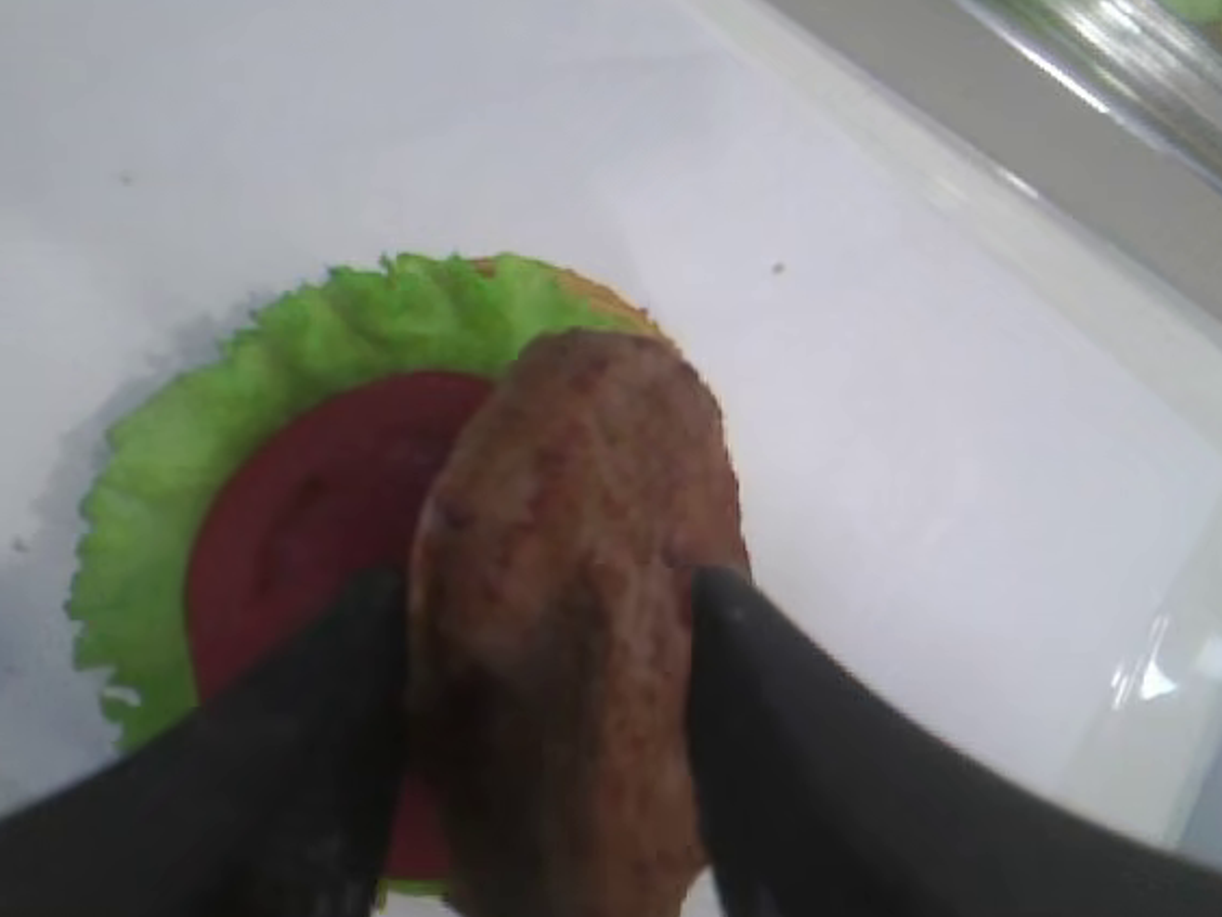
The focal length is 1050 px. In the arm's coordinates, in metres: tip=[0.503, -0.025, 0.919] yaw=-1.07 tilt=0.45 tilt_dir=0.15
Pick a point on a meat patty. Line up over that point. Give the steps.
Meat patty: at (564, 670)
Going straight down, the gripper lands at: (554, 648)
Offset right in the image ≈ -0.001 m
Offset up in the image ≈ 0.000 m
Image right, in the arm's axes = (cos(yaw), sin(yaw)) = (cos(-1.07), sin(-1.07)) = (0.480, -0.877)
Image up, in the arm's axes = (-sin(yaw), cos(yaw)) = (0.877, 0.480)
Move = offset right × image right + offset up × image up = -0.001 × (0.480, -0.877) + 0.000 × (0.877, 0.480) = (0.000, 0.001) m
New position = tip + move = (0.503, -0.025) + (0.000, 0.001) = (0.503, -0.024) m
Distance to move = √(0.000² + 0.001²) = 0.001 m
Lined up before moving (within 0.02 m)? 0.001 < 0.02, so yes
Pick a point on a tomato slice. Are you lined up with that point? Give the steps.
Tomato slice: at (304, 532)
Going straight down, the gripper lands at: (554, 648)
Offset right in the image ≈ -0.032 m
Offset up in the image ≈ 0.010 m
Image right, in the arm's axes = (cos(yaw), sin(yaw)) = (cos(-1.07), sin(-1.07)) = (0.480, -0.877)
Image up, in the arm's axes = (-sin(yaw), cos(yaw)) = (0.877, 0.480)
Move = offset right × image right + offset up × image up = -0.032 × (0.480, -0.877) + 0.010 × (0.877, 0.480) = (-0.007, 0.033) m
New position = tip + move = (0.503, -0.025) + (-0.007, 0.033) = (0.496, 0.008) m
Distance to move = √((-0.007)² + 0.033²) = 0.034 m
Lined up (within 0.02 m)? 0.034 ≥ 0.02, so no
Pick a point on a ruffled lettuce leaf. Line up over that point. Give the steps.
Ruffled lettuce leaf: at (217, 432)
Going straight down, the gripper lands at: (554, 648)
Offset right in the image ≈ -0.047 m
Offset up in the image ≈ 0.027 m
Image right, in the arm's axes = (cos(yaw), sin(yaw)) = (cos(-1.07), sin(-1.07)) = (0.480, -0.877)
Image up, in the arm's axes = (-sin(yaw), cos(yaw)) = (0.877, 0.480)
Move = offset right × image right + offset up × image up = -0.047 × (0.480, -0.877) + 0.027 × (0.877, 0.480) = (0.001, 0.054) m
New position = tip + move = (0.503, -0.025) + (0.001, 0.054) = (0.504, 0.029) m
Distance to move = √(0.001² + 0.054²) = 0.054 m
Lined up before moving (within 0.02 m)? 0.054 ≥ 0.02, so no
